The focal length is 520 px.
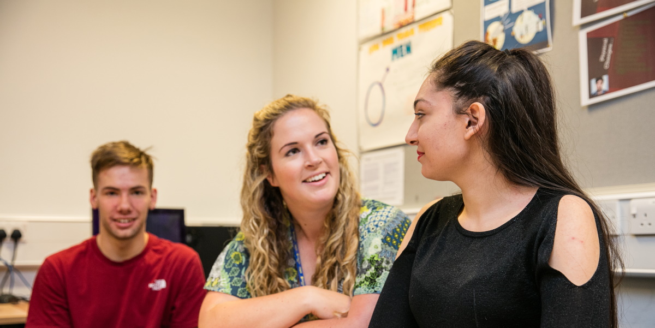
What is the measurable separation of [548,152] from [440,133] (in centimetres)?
21

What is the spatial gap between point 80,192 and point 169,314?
134 cm

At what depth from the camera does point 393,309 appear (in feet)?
3.78

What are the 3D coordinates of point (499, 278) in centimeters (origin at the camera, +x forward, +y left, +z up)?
(93, -31, -20)

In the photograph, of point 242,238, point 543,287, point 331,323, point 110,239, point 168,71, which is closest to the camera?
point 543,287

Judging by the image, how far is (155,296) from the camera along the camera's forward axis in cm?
208

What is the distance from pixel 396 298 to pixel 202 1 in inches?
117

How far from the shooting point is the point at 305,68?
3.42m

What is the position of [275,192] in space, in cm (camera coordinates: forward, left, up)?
(180, 18, -10)

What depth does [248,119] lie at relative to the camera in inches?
147

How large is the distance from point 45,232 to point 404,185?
6.59 feet

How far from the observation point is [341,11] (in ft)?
10.3

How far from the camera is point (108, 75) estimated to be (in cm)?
319

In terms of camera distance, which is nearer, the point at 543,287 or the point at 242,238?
the point at 543,287

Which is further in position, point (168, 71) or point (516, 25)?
point (168, 71)

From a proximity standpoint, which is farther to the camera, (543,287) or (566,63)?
(566,63)

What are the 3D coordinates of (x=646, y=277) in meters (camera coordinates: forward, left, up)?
(1.54, -0.95, -0.34)

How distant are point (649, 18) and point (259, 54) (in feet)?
8.73

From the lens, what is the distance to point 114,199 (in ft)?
7.03

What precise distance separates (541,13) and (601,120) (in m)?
0.48

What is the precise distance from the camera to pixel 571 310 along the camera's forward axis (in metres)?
0.82

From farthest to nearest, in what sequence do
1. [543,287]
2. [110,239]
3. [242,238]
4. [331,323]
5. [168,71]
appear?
[168,71] → [110,239] → [242,238] → [331,323] → [543,287]

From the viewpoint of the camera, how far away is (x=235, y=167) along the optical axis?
3586 millimetres
